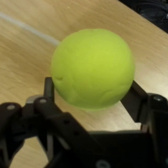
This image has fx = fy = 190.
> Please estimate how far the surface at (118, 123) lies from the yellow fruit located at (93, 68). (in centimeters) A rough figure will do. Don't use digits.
nine centimetres
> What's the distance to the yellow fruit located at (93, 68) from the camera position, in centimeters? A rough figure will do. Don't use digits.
thirteen centimetres
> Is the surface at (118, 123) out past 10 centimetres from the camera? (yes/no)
yes
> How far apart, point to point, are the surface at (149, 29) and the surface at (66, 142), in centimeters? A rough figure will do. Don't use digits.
fourteen centimetres
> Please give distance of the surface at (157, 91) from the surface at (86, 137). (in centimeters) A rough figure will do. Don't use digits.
thirteen centimetres
